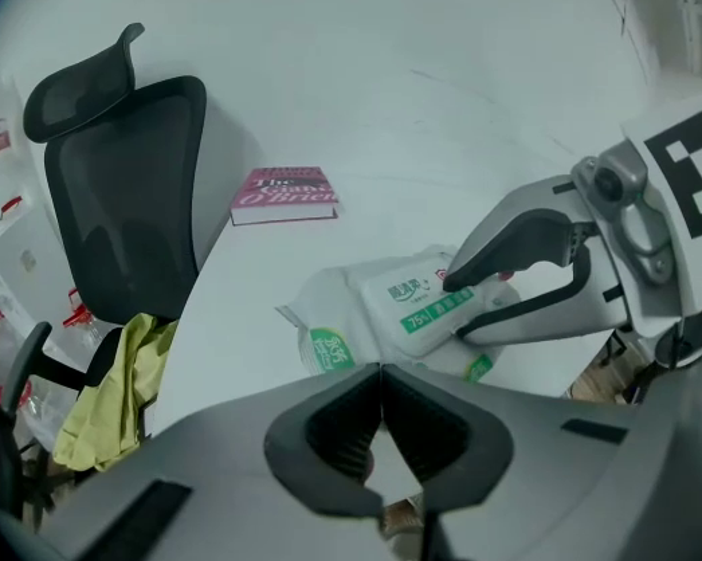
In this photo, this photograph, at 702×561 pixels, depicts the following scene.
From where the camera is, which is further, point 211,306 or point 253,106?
point 253,106

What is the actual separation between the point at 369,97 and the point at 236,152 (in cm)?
37.0

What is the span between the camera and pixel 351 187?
459mm

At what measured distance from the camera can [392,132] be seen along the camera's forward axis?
1.528 feet

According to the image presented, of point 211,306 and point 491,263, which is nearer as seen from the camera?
point 491,263

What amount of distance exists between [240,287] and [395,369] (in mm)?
177

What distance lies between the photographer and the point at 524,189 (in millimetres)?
101

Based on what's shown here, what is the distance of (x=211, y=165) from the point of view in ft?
1.452

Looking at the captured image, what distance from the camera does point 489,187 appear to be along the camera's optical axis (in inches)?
24.60

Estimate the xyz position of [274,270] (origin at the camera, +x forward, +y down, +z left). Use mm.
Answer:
(231, -11, 88)

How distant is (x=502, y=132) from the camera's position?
1.567ft

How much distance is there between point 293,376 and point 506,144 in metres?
0.904

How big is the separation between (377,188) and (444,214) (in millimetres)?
179

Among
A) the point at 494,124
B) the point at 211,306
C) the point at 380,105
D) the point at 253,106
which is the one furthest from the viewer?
the point at 494,124

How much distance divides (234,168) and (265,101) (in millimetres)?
188

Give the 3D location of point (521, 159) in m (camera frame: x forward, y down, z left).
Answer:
(0.554, -0.483, -0.674)

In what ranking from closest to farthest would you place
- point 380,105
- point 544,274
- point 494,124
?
point 544,274 < point 380,105 < point 494,124

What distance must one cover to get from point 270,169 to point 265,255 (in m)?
0.309

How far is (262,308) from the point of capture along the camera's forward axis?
0.627 feet

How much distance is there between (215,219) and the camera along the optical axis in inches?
21.29

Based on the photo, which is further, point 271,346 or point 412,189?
point 412,189

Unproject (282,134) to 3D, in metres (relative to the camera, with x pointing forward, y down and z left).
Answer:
(0.433, -0.361, 0.184)

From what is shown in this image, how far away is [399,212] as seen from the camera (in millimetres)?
376
